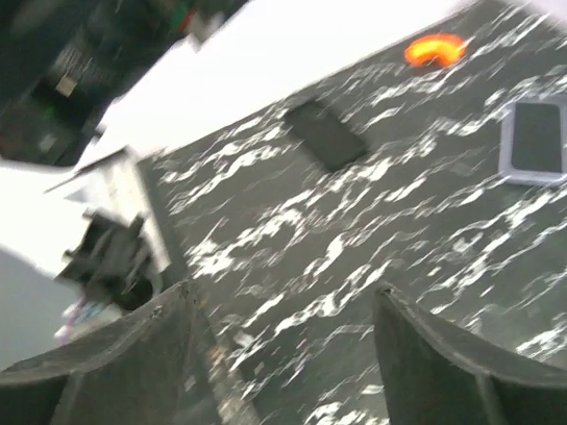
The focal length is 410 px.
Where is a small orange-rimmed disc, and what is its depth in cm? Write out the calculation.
Location: (443, 48)
Endpoints: (405, 50), (464, 50)
Span in pixels = 464 - 405 = 59 px
Real span ≈ 9.4 cm
Distance from the camera = focal length × real span / span in pixels = 410 × 9.4 / 59 = 65.3 cm
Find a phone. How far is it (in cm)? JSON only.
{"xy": [313, 123], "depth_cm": 65.3}
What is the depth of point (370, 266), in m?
0.498
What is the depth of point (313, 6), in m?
0.666
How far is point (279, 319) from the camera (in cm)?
48.3
